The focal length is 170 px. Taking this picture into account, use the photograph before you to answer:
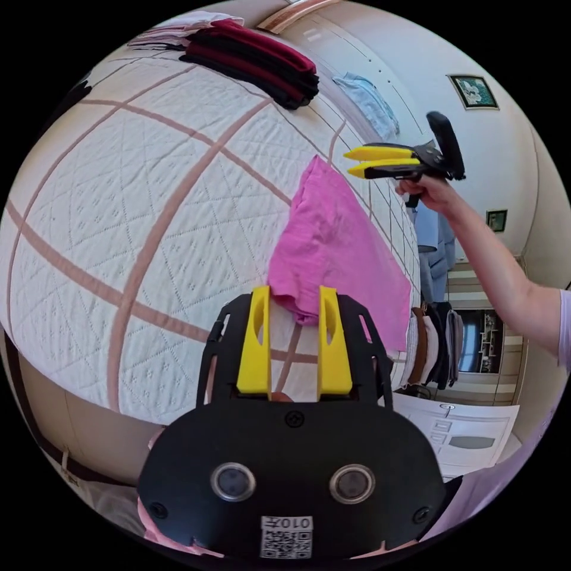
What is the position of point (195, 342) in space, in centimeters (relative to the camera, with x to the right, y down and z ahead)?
(-10.2, 5.6, 16.1)

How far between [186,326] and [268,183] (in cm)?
23.3

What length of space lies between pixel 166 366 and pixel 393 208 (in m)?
1.02

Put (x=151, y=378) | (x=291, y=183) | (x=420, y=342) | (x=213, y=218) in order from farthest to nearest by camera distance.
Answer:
(x=420, y=342), (x=291, y=183), (x=213, y=218), (x=151, y=378)

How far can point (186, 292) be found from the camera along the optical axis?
0.16 metres

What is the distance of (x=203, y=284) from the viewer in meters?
0.17

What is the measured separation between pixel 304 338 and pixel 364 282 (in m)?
0.21

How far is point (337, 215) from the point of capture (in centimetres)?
29.7

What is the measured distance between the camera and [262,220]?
0.22 m

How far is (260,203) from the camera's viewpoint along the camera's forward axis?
8.63 inches

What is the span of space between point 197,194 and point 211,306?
0.447 ft

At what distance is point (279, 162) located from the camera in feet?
0.81

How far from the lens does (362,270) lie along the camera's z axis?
361 millimetres

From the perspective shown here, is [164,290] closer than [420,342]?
Yes

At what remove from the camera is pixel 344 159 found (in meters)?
0.41

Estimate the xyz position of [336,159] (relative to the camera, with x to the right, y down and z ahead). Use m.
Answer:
(0.137, -0.378, 0.374)

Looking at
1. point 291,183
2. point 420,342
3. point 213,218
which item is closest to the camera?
point 213,218

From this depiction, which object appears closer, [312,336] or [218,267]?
[218,267]

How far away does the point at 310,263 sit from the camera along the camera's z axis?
23.3 centimetres

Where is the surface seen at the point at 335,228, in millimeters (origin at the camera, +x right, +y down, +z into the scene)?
(88, -117, 289)

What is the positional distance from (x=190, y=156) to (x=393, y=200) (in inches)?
38.53

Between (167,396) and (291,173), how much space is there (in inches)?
15.12

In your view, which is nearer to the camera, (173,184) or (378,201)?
(173,184)
